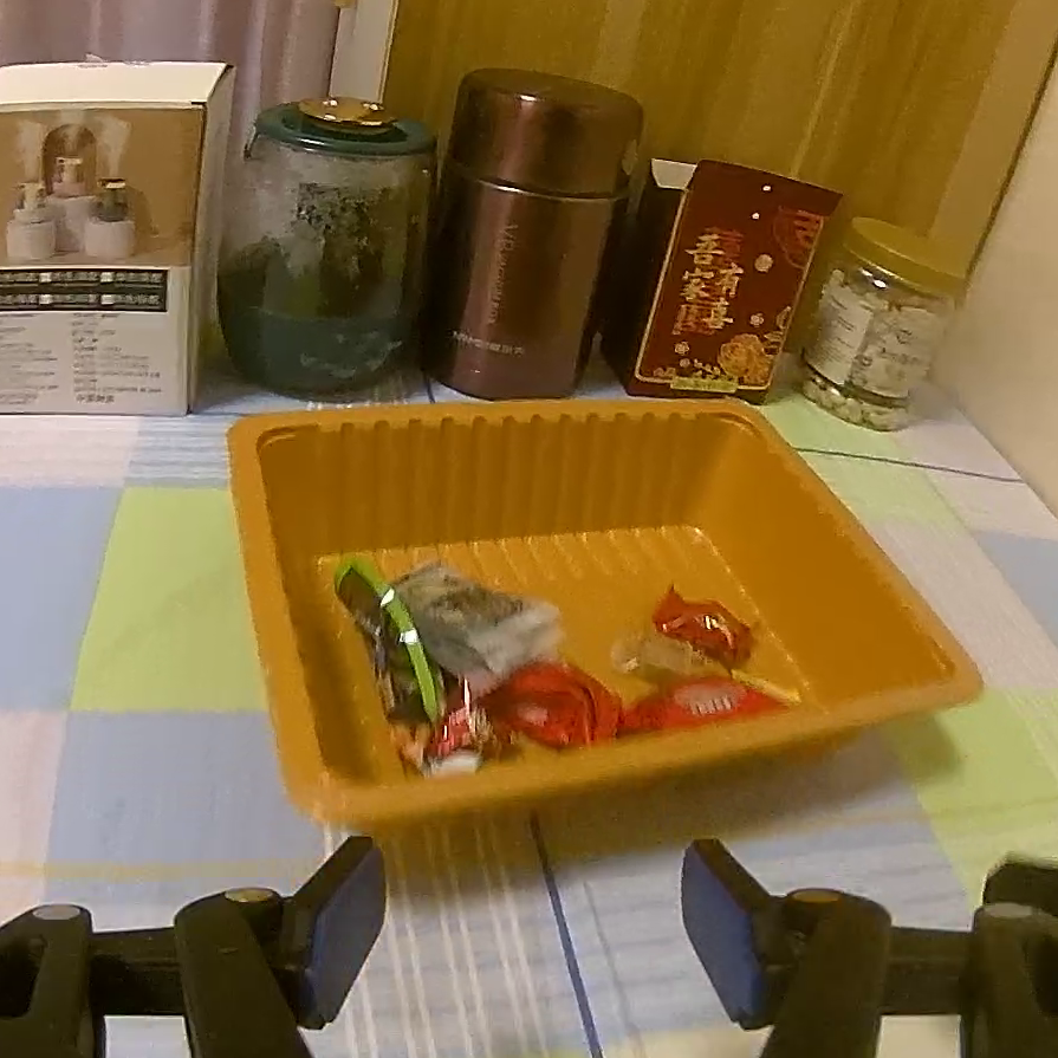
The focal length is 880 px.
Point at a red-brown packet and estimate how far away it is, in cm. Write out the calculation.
Location: (708, 627)
Edges: (659, 603), (749, 648)
Size in the image = sqrt((749 - 659)^2 + (648 - 603)^2) = 101 px
Real size ≈ 4.8 cm
Depth = focal length * real size / size in the image = 880 * 4.8 / 101 = 41.8 cm
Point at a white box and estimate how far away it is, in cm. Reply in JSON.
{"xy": [84, 280], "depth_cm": 39.3}
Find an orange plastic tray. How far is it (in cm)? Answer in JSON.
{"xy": [576, 504], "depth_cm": 44.7}
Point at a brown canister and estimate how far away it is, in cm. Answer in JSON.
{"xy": [544, 151], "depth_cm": 44.0}
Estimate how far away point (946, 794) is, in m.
0.376
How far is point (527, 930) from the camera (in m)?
0.296
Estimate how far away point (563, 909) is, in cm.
30.5
